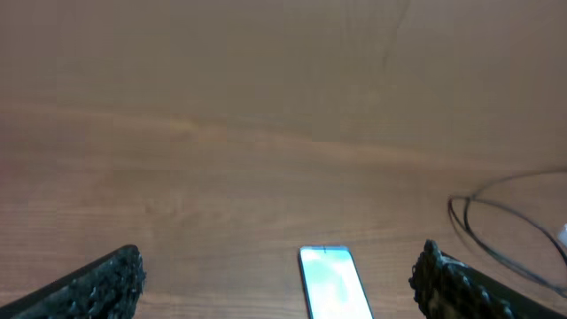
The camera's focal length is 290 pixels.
(1) what is distance of the spot at pixel <102, 305> to the camera
Use cm.
Solution: ~7.7 centimetres
(2) Camera distance of the spot at pixel <47, 90> in cm?
Solution: ~55.4 centimetres
(3) is the spot at pixel <542, 215> more distant from the lens than the spot at pixel <203, 288>
Solution: yes
